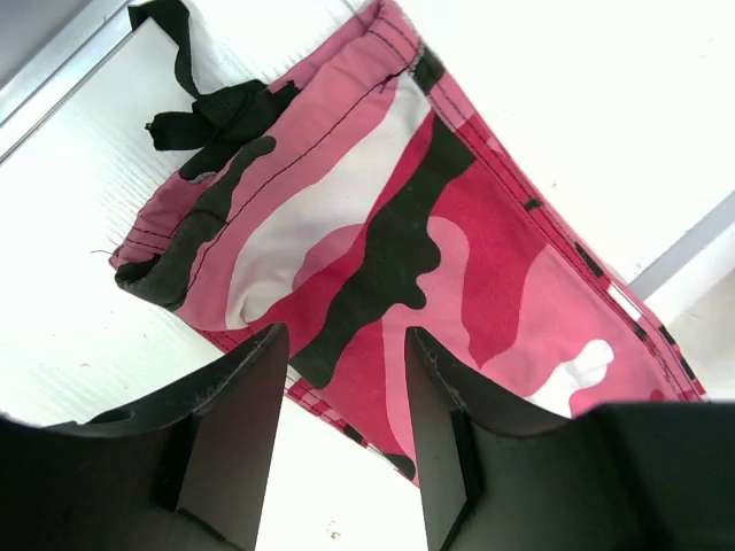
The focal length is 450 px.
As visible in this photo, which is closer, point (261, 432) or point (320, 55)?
point (261, 432)

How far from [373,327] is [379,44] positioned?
143 mm

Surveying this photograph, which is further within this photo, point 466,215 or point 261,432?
point 466,215

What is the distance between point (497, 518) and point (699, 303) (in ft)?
1.098

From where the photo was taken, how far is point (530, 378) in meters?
0.276

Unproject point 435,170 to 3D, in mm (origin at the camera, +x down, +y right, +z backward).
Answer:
(-59, 38, -233)

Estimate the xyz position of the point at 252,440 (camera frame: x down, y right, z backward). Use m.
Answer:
(0.037, -0.026, -0.106)

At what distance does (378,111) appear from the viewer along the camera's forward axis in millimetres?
220

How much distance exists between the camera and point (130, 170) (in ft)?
0.698

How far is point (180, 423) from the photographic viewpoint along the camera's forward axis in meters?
0.069

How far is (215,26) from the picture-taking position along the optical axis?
20.2 cm

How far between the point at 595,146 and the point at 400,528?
0.285m

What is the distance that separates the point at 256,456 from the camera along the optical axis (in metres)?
0.110

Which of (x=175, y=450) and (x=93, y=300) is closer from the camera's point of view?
(x=175, y=450)

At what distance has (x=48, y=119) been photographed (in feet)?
0.657

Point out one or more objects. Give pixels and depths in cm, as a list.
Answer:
- drawstring hem (308,119): 21.2 cm

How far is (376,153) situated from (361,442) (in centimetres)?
17.3

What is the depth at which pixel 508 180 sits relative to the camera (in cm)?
23.9
